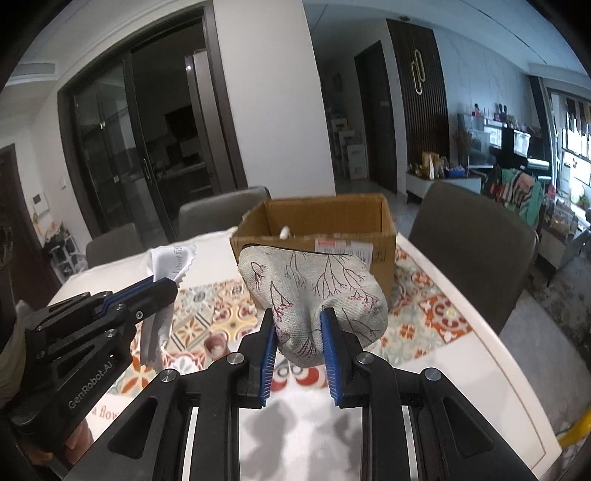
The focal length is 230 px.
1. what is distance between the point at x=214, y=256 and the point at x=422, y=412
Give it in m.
My estimate is 0.61 m.
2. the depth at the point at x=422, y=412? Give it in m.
I'd estimate 0.05 m.
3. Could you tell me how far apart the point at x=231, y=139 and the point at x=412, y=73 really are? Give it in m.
About 2.06 m apart.
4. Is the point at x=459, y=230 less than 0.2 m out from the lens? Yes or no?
no
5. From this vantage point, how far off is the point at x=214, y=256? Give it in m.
Estimated at 0.60 m.
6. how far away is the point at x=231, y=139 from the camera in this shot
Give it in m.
Approximately 1.28 m.
